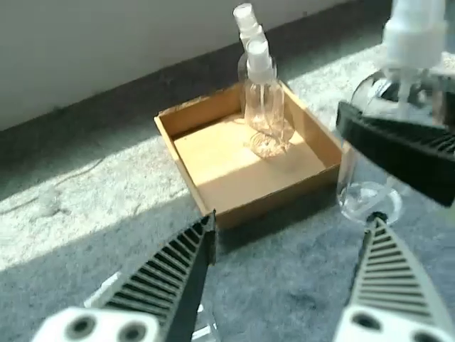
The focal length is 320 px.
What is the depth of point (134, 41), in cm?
43.8
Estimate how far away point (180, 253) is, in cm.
10.6
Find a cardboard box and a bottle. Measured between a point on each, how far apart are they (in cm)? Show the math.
Cardboard box: pixel (229, 181), depth ≈ 34.8 cm
Bottle: pixel (269, 137), depth ≈ 37.7 cm
Offset across the image ≈ 6.9 cm
Depth offset = 37.7 - 34.8 = 2.9 cm
Straight-line distance = sqrt(offset across the image^2 + depth offset^2) = sqrt(6.9^2 + 2.9^2) = 7.5 cm
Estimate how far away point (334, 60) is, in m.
0.453
